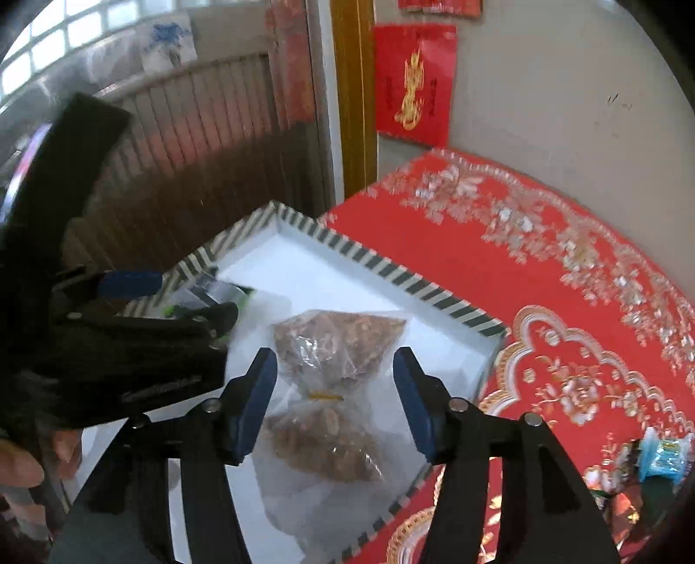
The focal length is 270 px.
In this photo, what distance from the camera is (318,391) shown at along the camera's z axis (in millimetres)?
130

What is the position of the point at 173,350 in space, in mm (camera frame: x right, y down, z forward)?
(-58, 24, 82)

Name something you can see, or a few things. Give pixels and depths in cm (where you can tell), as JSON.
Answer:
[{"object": "blue wrapped snack", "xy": [665, 455]}, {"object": "red poster", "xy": [415, 83], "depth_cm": 38.6}, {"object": "red tablecloth", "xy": [586, 304]}]

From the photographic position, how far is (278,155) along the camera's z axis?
44.9cm

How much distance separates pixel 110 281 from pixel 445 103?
1.744 ft

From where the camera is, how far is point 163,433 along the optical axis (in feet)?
0.20

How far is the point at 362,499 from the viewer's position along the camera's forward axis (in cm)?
11.4

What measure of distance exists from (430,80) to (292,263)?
43.4 centimetres

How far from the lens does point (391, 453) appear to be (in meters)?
0.13

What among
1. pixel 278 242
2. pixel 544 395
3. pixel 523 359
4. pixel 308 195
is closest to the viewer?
pixel 544 395

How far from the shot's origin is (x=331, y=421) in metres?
0.12

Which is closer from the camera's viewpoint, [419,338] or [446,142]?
[419,338]

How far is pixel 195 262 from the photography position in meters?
0.20

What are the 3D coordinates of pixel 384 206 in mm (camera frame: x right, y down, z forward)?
(59, -89, 296)

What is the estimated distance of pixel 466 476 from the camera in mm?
46

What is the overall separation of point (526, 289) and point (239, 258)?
270mm

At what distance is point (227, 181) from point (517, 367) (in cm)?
45.9

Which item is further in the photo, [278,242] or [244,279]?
[278,242]
